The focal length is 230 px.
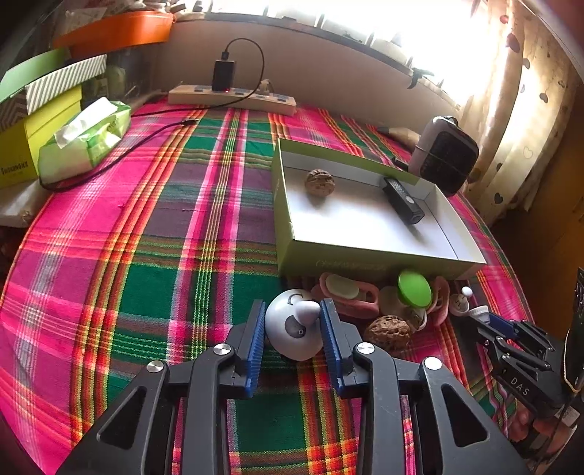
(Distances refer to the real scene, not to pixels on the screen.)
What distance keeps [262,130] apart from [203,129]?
8.8 centimetres

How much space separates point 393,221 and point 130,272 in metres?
0.256

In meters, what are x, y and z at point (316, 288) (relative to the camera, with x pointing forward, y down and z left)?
(0.136, 0.024, -0.015)

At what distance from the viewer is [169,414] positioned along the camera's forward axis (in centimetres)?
5.1

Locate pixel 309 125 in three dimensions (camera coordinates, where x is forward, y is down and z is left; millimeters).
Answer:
(372, -227, -33)

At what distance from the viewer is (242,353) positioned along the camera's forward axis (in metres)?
0.074

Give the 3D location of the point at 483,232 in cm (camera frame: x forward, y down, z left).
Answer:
(33.9, -3.2, -39.8)

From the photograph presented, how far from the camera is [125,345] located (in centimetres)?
9.5

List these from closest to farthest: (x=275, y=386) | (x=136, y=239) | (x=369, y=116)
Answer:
(x=275, y=386), (x=136, y=239), (x=369, y=116)

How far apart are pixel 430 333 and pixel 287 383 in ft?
0.422

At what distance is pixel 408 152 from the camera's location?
0.481 metres

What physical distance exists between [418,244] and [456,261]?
0.060 m

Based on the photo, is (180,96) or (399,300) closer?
(399,300)

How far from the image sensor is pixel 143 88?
34.0 cm

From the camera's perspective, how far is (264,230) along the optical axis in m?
0.177

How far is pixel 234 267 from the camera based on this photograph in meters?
0.150

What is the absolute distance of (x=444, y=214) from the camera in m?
0.260

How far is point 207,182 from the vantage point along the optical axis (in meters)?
0.199

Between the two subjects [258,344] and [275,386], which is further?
[275,386]

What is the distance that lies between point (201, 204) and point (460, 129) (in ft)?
1.329

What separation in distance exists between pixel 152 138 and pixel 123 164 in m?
0.066

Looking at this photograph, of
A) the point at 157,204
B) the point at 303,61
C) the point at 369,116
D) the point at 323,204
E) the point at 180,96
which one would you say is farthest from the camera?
the point at 369,116

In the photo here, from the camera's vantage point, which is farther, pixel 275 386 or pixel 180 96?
pixel 180 96
